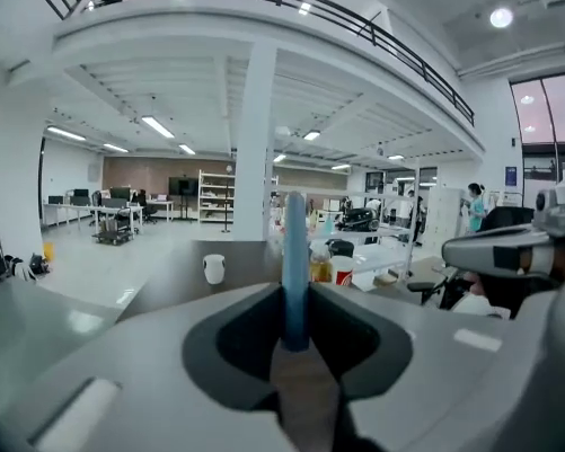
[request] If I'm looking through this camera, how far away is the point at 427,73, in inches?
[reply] 63.7 in
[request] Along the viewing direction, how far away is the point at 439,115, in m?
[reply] 1.569 m
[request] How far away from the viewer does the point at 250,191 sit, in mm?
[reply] 1178 mm
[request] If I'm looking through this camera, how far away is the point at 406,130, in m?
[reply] 2.535 m
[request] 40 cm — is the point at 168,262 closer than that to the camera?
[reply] Nope
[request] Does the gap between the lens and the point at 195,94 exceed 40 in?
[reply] Yep
